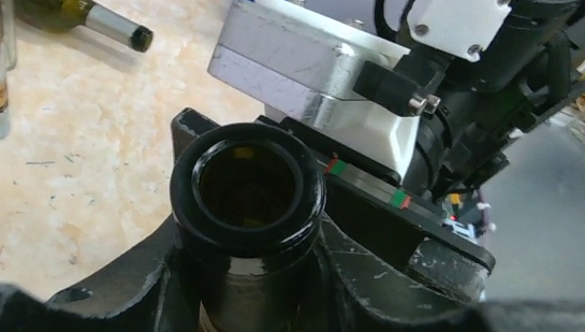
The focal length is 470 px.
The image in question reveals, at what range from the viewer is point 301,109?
0.126 m

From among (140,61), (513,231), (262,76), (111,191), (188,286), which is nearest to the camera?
(188,286)

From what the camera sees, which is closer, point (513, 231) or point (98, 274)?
point (98, 274)

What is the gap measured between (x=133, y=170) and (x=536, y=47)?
0.368 m

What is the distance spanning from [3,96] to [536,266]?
0.610 metres

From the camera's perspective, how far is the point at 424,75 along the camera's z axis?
0.130m

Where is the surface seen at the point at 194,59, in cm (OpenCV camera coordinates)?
(-12.4, -13.4, 57.3)

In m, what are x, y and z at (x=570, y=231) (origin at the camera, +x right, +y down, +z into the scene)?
(0.372, 0.087, 0.659)

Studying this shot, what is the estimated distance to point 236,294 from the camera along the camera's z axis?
0.101m

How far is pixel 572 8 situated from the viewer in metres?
0.173

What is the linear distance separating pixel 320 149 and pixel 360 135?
0.024 metres

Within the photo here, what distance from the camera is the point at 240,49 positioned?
0.422 ft

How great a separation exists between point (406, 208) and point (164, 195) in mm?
327

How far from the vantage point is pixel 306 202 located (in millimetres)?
93

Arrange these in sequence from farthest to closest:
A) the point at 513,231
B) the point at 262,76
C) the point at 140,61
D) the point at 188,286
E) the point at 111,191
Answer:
the point at 513,231 > the point at 140,61 > the point at 111,191 > the point at 262,76 > the point at 188,286

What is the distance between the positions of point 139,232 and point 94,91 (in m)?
0.174

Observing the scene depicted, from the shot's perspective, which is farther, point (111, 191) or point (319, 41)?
point (111, 191)

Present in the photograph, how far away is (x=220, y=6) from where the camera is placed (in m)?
0.656

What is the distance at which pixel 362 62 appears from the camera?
12.3 centimetres

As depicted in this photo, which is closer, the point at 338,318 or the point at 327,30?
the point at 338,318

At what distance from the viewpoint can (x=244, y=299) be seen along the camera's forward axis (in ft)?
0.337

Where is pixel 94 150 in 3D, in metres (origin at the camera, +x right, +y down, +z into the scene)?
(-0.196, -0.015, 0.444)

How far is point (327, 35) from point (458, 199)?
1.738ft
